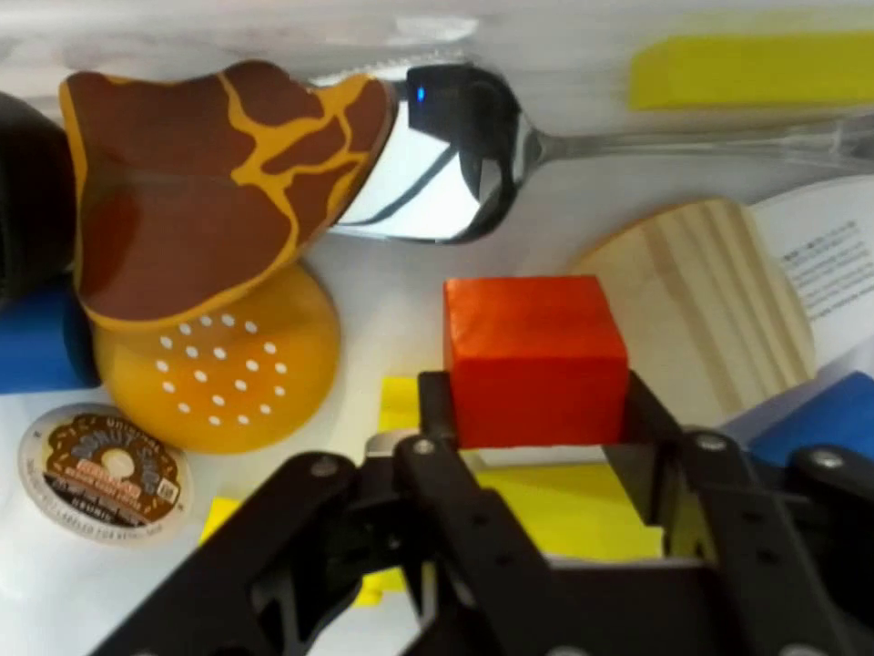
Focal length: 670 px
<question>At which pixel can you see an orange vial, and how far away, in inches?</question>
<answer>No orange vial in view.</answer>
<question>Can the camera see the spoon right now? (yes/no)</question>
<answer>Yes.</answer>
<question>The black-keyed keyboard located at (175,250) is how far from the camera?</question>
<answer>Black-keyed keyboard not found.</answer>
